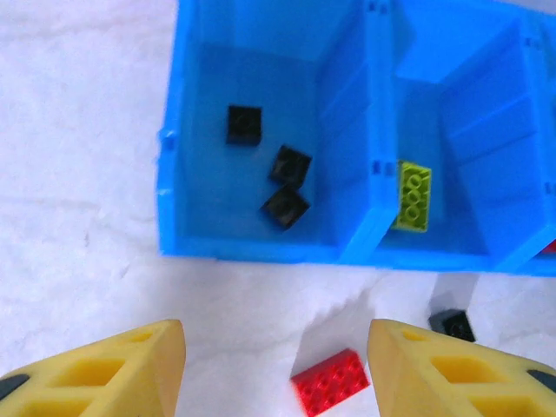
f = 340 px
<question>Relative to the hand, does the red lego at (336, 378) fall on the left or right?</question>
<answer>right</answer>
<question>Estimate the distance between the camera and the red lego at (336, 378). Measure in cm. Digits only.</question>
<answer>29</answer>
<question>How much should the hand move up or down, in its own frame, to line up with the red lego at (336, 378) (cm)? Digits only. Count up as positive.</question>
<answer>-19</answer>
